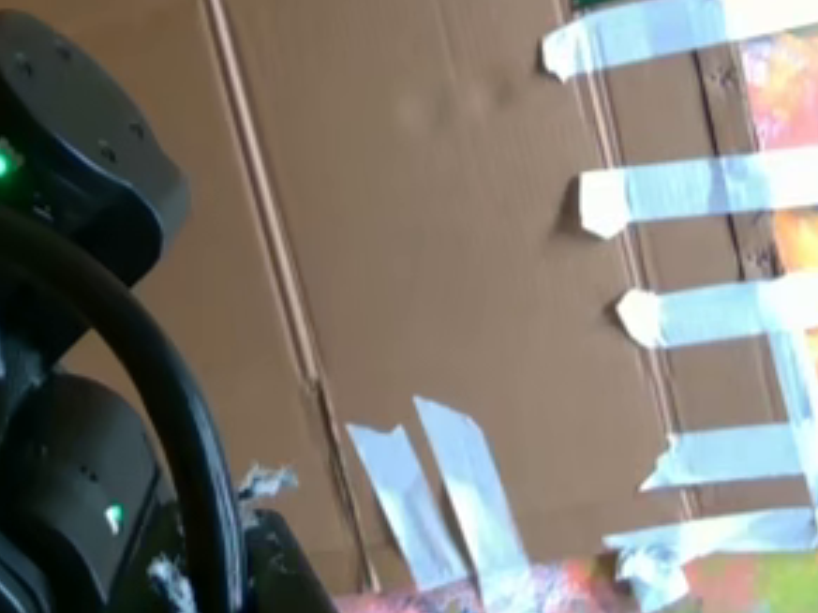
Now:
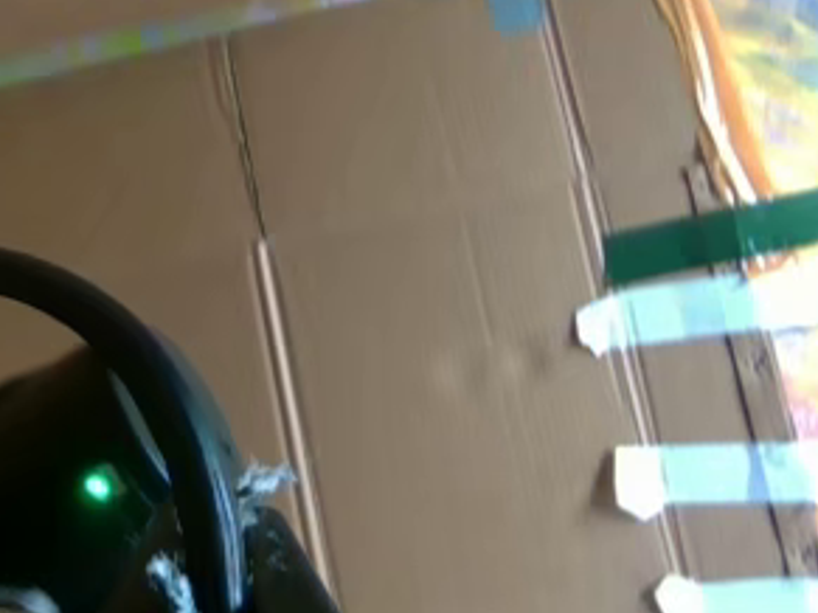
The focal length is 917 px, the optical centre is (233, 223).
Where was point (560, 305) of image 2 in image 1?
[526, 32]
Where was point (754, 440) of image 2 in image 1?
[717, 154]
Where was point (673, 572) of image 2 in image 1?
[634, 286]
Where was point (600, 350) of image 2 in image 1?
[566, 75]
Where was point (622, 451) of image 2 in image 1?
[587, 176]
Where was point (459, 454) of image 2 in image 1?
[427, 191]
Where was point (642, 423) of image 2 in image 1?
[607, 146]
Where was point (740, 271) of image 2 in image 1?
out of view
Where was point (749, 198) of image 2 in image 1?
out of view
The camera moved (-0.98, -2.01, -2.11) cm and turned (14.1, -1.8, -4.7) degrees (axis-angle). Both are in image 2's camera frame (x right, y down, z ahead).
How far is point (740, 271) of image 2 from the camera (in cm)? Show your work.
Same point in image 1: out of view, so can't triangulate
Depth by eye ~ 80.2 cm
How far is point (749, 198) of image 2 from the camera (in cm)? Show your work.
Same point in image 1: out of view, so can't triangulate
Depth by eye ~ 80.7 cm
